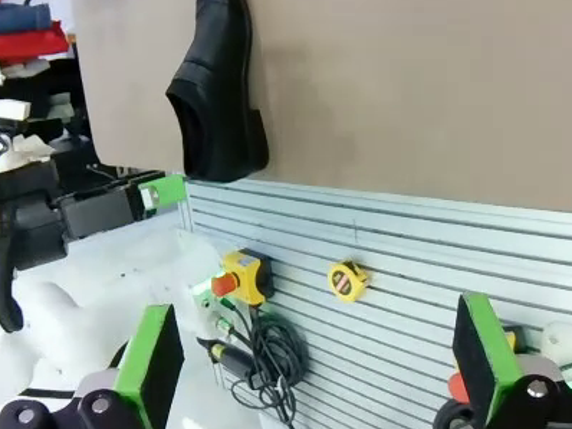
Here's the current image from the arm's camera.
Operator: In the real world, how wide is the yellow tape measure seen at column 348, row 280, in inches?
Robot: 2.3in
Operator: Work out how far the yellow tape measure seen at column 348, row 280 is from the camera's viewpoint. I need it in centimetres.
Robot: The depth is 75.2cm.
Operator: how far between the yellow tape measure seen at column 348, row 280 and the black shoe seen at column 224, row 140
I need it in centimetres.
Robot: I get 30.4cm.
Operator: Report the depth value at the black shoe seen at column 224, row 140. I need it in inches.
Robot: I'd estimate 22.8in.
